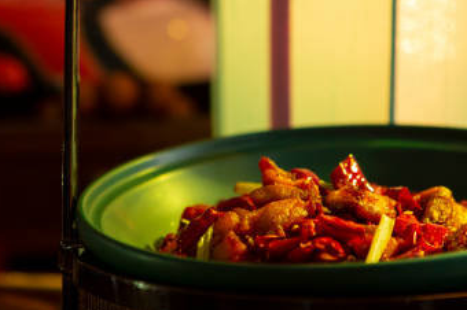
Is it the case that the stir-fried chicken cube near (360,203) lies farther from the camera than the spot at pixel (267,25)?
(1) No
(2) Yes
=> 1
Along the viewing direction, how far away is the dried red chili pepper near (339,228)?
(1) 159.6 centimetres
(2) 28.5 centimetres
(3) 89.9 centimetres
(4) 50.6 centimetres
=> 3
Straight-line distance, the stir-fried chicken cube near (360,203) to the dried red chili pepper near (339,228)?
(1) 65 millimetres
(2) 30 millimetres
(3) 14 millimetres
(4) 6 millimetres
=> 2
